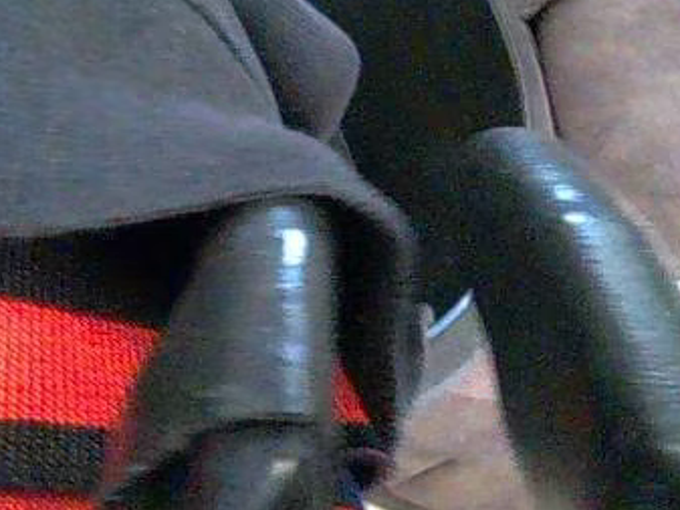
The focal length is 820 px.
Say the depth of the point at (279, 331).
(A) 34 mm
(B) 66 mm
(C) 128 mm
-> (B) 66 mm
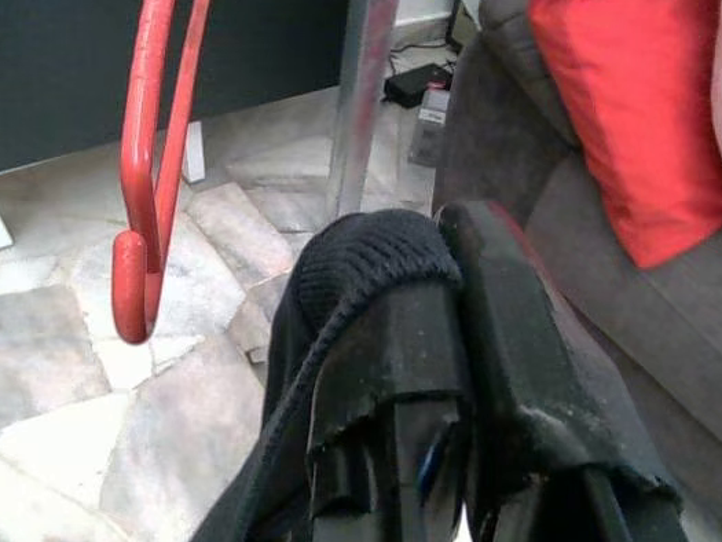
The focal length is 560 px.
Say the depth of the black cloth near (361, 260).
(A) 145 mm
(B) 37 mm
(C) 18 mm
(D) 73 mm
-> (D) 73 mm
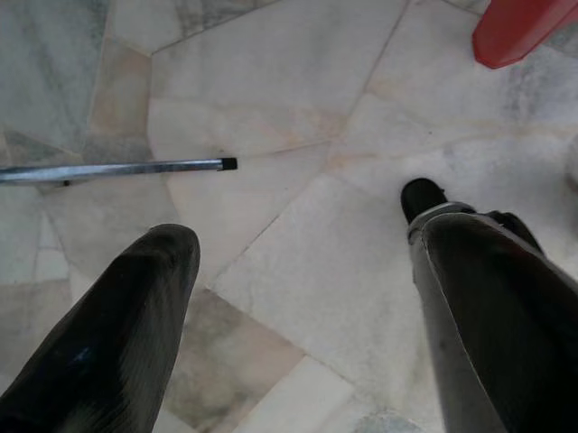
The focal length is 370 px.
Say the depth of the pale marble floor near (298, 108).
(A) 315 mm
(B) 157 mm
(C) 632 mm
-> (C) 632 mm
